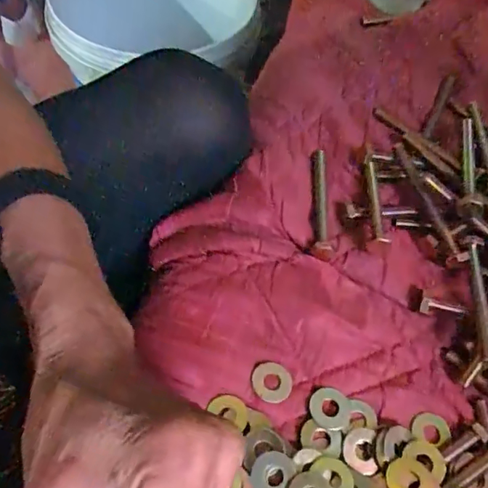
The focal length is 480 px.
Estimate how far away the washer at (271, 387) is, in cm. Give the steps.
Edge pixels: (272, 361), (272, 403)
True size ≈ 2.6 cm
Apparent size = 403 - 361 = 42 px
Depth = focal length · true size / apparent size = 480 · 2.6 / 42 = 29.7 cm
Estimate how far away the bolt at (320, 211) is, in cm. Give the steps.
Edge pixels: (321, 149), (321, 259)
True size ≈ 8.2 cm
Apparent size = 259 - 149 = 110 px
Depth = focal length · true size / apparent size = 480 · 8.2 / 110 = 35.8 cm
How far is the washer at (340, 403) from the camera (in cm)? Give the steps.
Edge pixels: (329, 387), (329, 429)
True size ≈ 2.5 cm
Apparent size = 429 - 387 = 42 px
Depth = focal length · true size / apparent size = 480 · 2.5 / 42 = 28.6 cm
